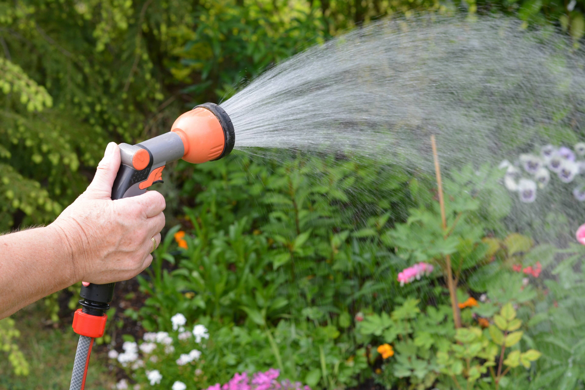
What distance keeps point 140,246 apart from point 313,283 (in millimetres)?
1438

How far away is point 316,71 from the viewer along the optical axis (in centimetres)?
205

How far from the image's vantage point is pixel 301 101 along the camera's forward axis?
1933mm

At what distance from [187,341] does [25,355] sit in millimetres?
1427

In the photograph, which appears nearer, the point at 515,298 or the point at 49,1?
the point at 515,298

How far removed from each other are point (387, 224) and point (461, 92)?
863 millimetres

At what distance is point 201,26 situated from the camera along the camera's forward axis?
3.34 m

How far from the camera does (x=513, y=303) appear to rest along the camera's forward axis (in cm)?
213

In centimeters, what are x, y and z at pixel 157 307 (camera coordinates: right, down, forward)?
(-82, 68, 288)

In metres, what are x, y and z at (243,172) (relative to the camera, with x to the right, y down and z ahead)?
(-0.31, -0.14, 2.98)

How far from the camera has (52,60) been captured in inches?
118

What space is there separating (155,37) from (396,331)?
10.4ft

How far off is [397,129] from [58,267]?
1947 mm

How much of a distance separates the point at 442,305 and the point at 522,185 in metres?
0.82

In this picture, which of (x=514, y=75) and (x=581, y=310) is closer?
(x=581, y=310)

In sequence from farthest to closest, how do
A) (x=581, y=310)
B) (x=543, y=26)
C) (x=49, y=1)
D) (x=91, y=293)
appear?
(x=49, y=1) → (x=543, y=26) → (x=581, y=310) → (x=91, y=293)

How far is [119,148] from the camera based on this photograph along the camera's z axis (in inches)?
48.1

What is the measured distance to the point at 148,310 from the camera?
2674 millimetres

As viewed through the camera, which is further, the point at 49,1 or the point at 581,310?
the point at 49,1

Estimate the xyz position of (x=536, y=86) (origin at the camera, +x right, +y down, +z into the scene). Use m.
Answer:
(1.40, -0.62, 2.73)

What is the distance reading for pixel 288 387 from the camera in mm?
1899

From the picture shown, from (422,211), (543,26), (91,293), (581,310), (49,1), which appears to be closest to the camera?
(91,293)

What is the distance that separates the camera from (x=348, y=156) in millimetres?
2676
